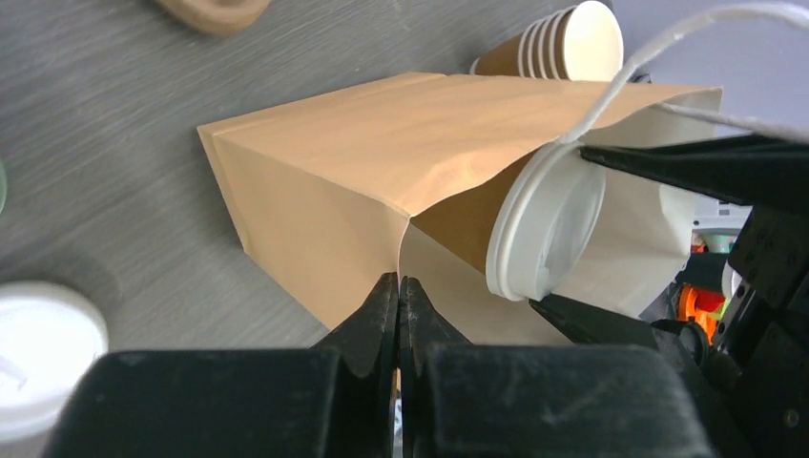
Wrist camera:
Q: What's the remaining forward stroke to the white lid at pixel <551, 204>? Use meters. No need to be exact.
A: 0.05 meters forward.
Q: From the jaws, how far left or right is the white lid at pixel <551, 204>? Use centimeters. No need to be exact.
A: Roughly 7 centimeters right for the white lid at pixel <551, 204>.
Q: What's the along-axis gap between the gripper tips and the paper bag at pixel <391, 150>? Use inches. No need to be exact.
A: 2 inches along the approach axis.
